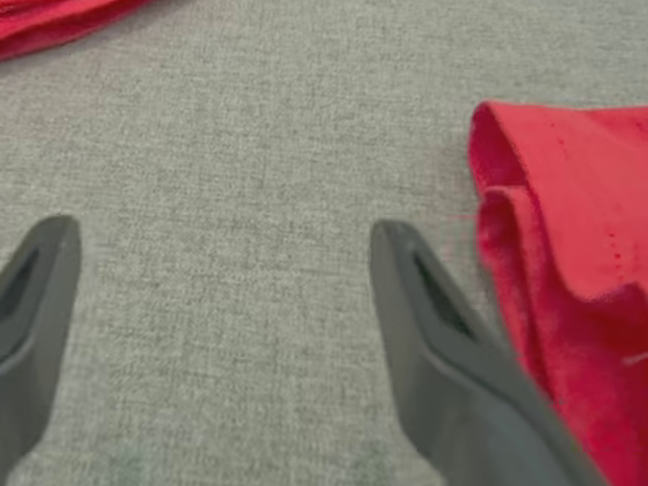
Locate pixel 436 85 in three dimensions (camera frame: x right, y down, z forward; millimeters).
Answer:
(32, -46, 217)

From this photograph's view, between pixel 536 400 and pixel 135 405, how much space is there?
0.294 feet

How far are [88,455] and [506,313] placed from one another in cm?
9.2

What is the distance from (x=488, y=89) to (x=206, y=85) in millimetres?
81

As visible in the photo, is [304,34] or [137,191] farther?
[304,34]

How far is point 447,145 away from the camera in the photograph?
200 mm

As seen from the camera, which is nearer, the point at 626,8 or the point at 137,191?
the point at 137,191

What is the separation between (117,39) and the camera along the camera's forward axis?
218 millimetres

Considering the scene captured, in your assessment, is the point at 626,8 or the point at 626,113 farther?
the point at 626,8

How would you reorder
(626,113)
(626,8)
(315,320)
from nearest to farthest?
(315,320)
(626,113)
(626,8)

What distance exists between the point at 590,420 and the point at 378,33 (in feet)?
0.45

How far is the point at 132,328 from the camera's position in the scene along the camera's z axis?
155mm

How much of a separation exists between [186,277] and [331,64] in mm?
90

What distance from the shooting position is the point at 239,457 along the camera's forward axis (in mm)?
142

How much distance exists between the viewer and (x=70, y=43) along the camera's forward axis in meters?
0.21

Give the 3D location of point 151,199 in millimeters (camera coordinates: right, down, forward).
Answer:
(-43, -11, 178)

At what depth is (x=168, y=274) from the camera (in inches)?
6.46

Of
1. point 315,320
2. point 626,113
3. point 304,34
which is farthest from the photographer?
point 304,34

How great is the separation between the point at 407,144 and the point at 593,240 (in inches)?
2.29

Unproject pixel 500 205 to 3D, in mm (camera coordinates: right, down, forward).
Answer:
(39, -9, 170)

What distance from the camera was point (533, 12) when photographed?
0.813ft

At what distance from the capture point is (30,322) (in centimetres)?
8.0

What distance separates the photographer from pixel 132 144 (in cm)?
18.9
